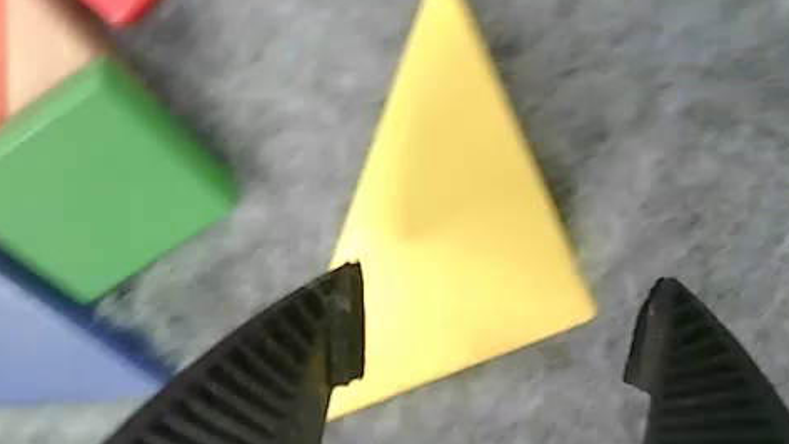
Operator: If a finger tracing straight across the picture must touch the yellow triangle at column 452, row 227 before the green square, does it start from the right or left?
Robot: right
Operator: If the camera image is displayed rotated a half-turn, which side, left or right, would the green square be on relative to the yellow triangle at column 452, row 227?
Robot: right
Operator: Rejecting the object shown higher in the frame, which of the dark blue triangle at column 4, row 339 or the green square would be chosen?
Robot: the dark blue triangle
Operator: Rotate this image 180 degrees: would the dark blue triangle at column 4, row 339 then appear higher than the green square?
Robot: yes
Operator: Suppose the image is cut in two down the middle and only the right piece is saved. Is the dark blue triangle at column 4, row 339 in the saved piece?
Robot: no
